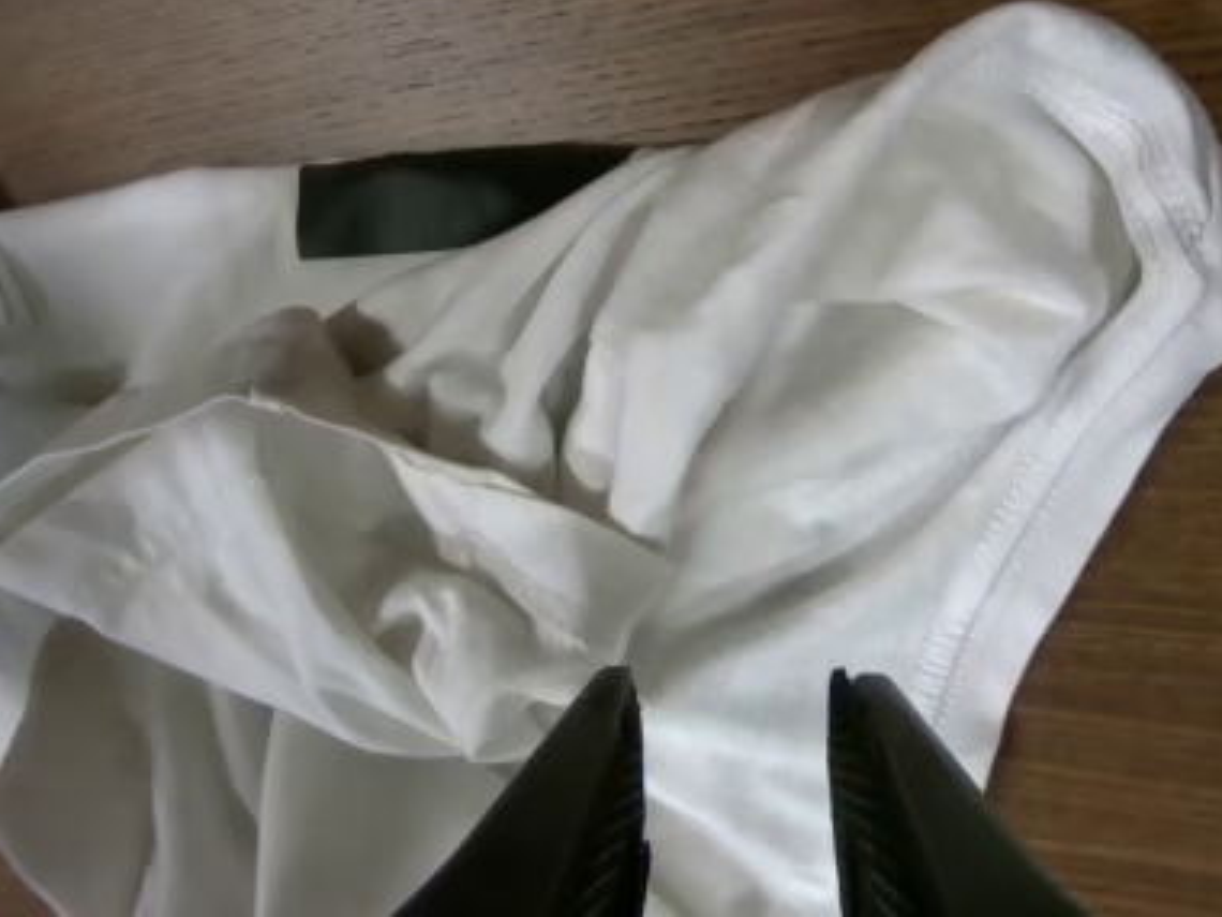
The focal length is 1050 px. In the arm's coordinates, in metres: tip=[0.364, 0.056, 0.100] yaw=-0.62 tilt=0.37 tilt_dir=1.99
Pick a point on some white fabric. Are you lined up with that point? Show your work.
White fabric: at (715, 435)
Where the gripper would land: (932, 415)
Offset right in the image ≈ -0.040 m
Offset up in the image ≈ -0.008 m
Image right, in the arm's axes = (cos(yaw), sin(yaw)) = (cos(-0.62), sin(-0.62)) = (0.814, -0.581)
Image up, in the arm's axes = (-sin(yaw), cos(yaw)) = (0.581, 0.814)
Move = offset right × image right + offset up × image up = -0.040 × (0.814, -0.581) + (-0.008) × (0.581, 0.814) = (-0.037, 0.017) m
Goal = tip + move = (0.364, 0.056) + (-0.037, 0.017) = (0.327, 0.073) m
Distance to move = √((-0.037)² + 0.017²) = 0.041 m
Lined up (within 0.02 m)? 0.041 ≥ 0.02, so no
